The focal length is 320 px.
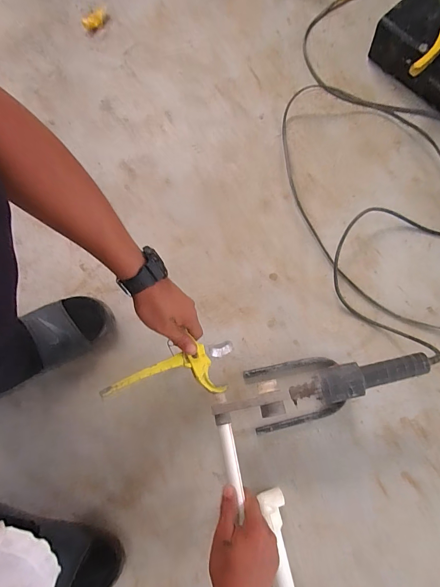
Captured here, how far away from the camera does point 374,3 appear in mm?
840

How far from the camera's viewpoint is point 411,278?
58.8 cm

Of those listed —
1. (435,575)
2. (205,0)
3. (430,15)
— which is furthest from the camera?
(205,0)

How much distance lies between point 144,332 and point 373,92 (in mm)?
728

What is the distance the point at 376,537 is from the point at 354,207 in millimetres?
600

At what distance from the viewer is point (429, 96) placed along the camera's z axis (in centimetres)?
69.7

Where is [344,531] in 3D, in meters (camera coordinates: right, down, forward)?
(0.203, 0.389, 0.461)

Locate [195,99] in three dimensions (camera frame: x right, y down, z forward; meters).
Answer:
(-0.045, -0.410, 0.763)

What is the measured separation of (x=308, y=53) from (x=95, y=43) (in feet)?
1.579

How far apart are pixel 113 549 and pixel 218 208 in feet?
2.049

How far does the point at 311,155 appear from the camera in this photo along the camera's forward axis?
2.289 ft

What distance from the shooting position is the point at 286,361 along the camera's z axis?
558 mm

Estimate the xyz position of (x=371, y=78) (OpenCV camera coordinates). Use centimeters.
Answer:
(35.0, -47.7, 75.8)

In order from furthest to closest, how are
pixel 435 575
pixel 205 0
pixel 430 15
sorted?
pixel 205 0 → pixel 430 15 → pixel 435 575

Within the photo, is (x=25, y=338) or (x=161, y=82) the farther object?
(x=161, y=82)

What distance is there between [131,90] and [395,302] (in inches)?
28.53

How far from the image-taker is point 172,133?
74.0 cm

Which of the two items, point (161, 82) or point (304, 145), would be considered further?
point (161, 82)

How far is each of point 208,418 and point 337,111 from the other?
695 mm

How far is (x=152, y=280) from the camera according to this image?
445 mm

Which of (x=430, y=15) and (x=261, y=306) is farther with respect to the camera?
(x=430, y=15)

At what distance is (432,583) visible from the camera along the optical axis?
422 millimetres

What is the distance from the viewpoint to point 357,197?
2.173 feet
